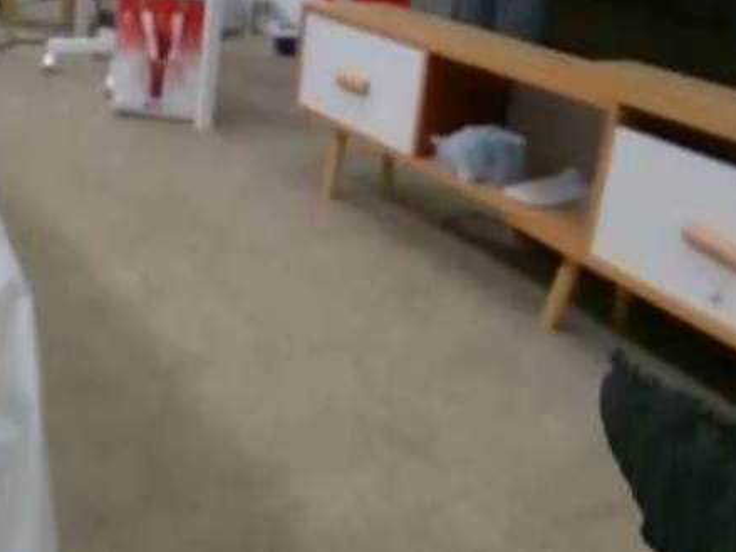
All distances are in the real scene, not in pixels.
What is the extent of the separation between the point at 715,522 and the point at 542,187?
1.765 meters

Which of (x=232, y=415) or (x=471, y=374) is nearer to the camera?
(x=232, y=415)

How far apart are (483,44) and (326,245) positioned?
476 millimetres

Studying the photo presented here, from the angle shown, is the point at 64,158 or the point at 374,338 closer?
the point at 374,338

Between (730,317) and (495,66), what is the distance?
61.7 centimetres

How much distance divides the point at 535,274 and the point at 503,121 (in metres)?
0.286

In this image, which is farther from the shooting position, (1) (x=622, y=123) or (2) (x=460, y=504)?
(1) (x=622, y=123)

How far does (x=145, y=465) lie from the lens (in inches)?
43.93

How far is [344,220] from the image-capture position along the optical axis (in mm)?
2145

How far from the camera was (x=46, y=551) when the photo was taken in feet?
1.920

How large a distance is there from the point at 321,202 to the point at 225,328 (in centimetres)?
74.4

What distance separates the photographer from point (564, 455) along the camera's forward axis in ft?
4.437

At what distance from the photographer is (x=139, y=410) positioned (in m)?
1.228

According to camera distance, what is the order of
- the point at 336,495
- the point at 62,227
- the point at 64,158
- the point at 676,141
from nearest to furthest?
the point at 336,495
the point at 676,141
the point at 62,227
the point at 64,158

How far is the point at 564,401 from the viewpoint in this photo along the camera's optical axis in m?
1.505

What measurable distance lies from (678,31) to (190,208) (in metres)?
1.096

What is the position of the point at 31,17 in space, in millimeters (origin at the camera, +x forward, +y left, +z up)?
(3826, 1622, 946)

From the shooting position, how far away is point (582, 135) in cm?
190.9

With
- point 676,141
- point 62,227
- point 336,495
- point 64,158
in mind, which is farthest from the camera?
point 64,158

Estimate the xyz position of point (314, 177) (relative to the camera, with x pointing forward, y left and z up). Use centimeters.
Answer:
(241.4, 16.5, 21.5)

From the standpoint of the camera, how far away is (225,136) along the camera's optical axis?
2.626m

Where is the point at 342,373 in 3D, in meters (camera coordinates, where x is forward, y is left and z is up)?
(1.454, 0.049, -0.127)

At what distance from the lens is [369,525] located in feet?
3.622
